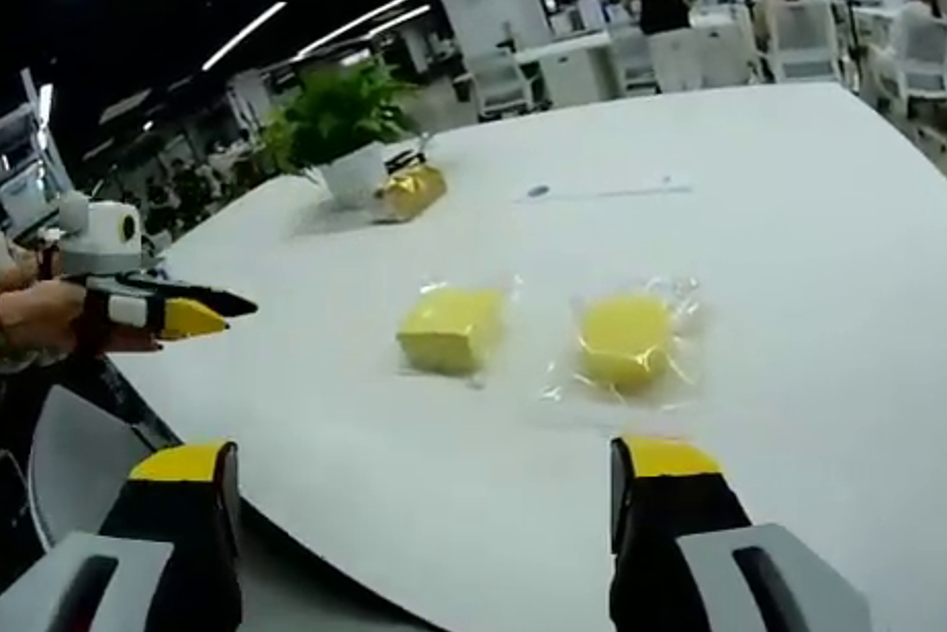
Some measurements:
> Express, in the camera's frame, the shift needed to bring the yellow rectangular silicone block located at (448, 334) to the location of the potted plant located at (344, 115): left/right, up/down, forward/back. Roughly is fine.
left 19 centimeters, up 37 centimeters, forward 50 centimeters
> As the image shows it, is the round yellow silicone block located at (626, 330) left or right of the yellow rectangular silicone block located at (448, 334)?
right
> Tell me whether the round yellow silicone block located at (626, 330) needs to go down or up in the image to reach the potted plant.
up
> Would getting the round yellow silicone block located at (626, 330) to the potted plant involve moving it closer to the camera or farther from the camera?
farther
> From this view, does the yellow rectangular silicone block located at (448, 334) appear narrower than 5.4 centimeters?
nope
